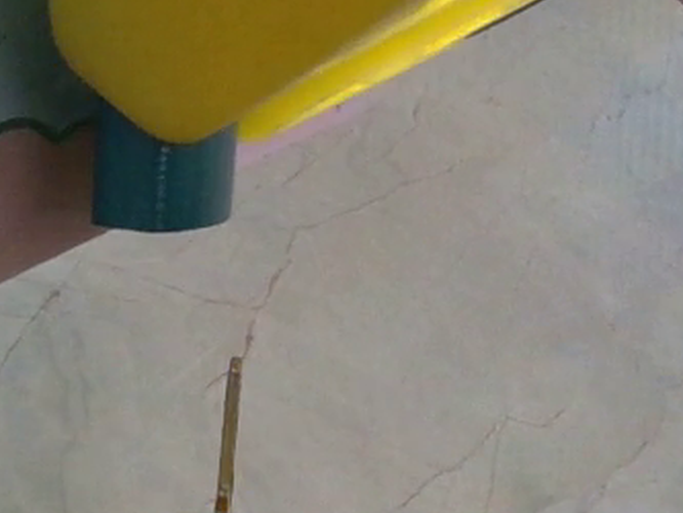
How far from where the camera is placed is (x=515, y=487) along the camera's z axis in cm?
24.3

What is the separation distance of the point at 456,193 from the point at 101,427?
170 mm

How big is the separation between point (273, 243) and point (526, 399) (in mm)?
95

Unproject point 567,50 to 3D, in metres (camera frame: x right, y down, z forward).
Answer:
(0.110, -0.102, 0.423)

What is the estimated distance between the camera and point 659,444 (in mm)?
292

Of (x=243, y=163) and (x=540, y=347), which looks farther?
(x=540, y=347)

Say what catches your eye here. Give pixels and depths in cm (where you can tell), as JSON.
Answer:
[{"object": "pale marbled table", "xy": [552, 341], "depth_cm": 29.0}, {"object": "key", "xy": [228, 448]}, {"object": "padlock", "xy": [158, 175], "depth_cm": 6.6}]

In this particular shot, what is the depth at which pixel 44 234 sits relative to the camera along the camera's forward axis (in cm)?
7.4

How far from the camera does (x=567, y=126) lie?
1.248ft

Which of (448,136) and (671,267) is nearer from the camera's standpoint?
(448,136)

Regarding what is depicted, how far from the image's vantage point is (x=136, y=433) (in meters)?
0.184

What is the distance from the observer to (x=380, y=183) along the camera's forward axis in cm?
28.4

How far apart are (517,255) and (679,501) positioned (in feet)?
0.316

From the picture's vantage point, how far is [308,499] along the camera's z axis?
0.201m

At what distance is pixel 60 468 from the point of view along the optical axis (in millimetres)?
169

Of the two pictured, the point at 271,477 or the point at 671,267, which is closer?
the point at 271,477

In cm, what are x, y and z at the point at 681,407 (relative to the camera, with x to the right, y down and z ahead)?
(12.1, 5.4, 31.1)

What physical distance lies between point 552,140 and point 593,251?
0.188 ft
